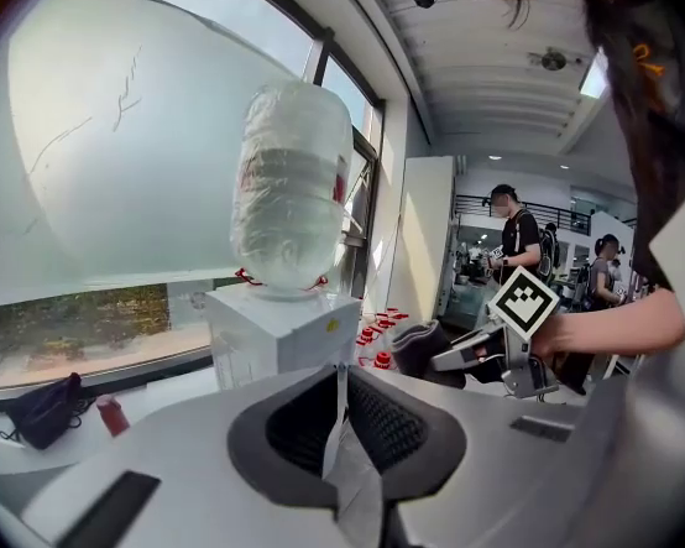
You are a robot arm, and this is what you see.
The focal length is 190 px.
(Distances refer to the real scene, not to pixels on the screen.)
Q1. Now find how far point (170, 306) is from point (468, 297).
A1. Around 386.9 cm.

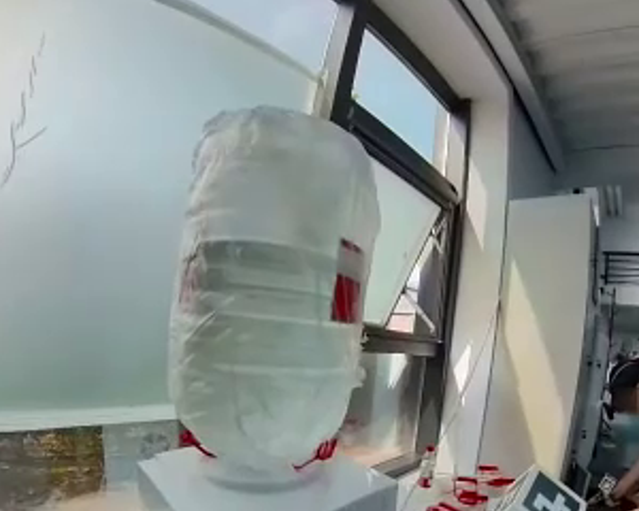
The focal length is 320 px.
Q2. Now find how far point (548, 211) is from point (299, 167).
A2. Around 141.3 cm.

